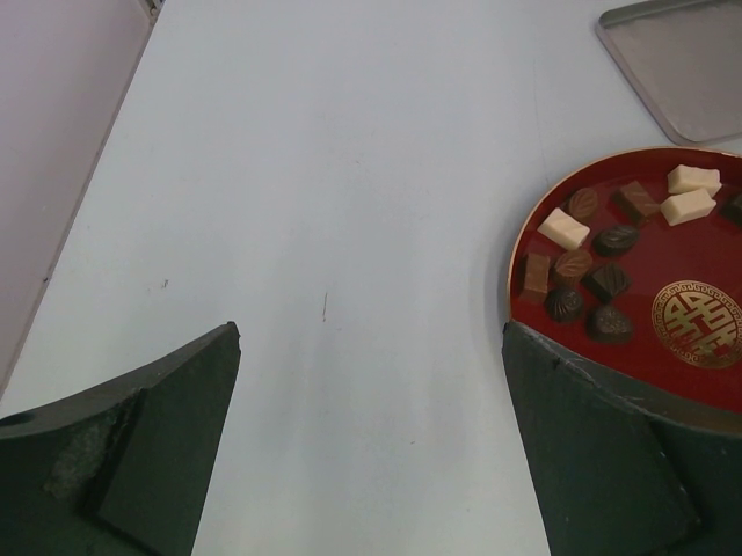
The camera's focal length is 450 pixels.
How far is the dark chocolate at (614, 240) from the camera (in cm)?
35.2
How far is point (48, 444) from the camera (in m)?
0.064
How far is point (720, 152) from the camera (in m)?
0.379
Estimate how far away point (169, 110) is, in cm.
46.3
